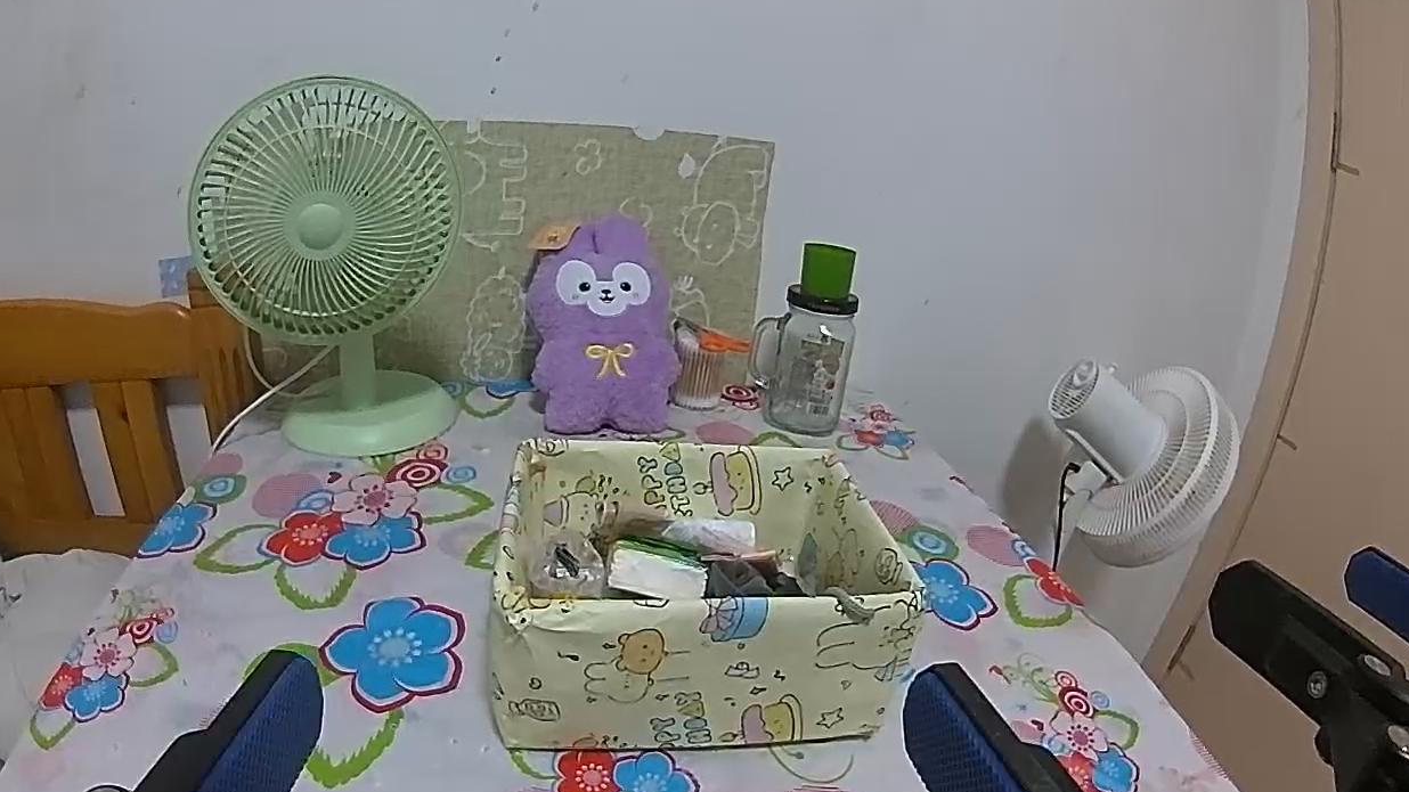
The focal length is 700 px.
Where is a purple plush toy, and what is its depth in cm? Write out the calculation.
Pixel: (599, 300)
Endpoints: (539, 332), (669, 321)
Span in the image = √((669 − 539)² + (332 − 321)²) = 130 px
Physical span ≈ 12.6 cm
Depth = focal length × physical span / span in the image = 700 × 12.6 / 130 = 67.8 cm
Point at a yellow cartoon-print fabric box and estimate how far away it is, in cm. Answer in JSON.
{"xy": [738, 670], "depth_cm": 29.9}
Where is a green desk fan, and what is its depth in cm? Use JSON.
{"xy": [326, 197], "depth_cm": 45.4}
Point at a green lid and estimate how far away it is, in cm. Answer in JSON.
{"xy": [827, 275], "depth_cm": 62.8}
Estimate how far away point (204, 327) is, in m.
0.656
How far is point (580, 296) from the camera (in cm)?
65.1
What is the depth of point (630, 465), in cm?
41.6
